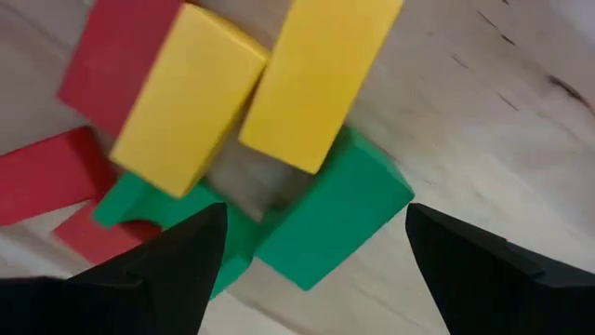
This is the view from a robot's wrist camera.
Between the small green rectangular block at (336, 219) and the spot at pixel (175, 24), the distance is 8.6 cm.
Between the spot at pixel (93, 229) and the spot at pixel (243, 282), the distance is 8.0 cm.
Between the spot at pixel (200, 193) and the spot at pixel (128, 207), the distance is 2.9 cm.
